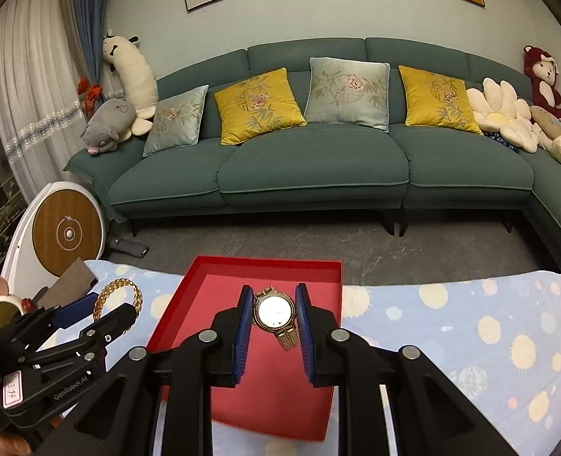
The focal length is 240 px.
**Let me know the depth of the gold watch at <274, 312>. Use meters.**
The gold watch at <274, 312> sits about 0.111 m away.

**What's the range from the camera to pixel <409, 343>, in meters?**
It's 0.248 m away.

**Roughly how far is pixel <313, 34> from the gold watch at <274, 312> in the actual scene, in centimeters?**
My estimate is 152.9 cm.

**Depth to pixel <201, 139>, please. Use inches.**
Pixel <201, 139> sits about 48.0 in away.

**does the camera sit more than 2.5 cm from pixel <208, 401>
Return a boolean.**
true

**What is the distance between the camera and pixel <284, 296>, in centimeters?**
Somewhere near 11.5 cm.

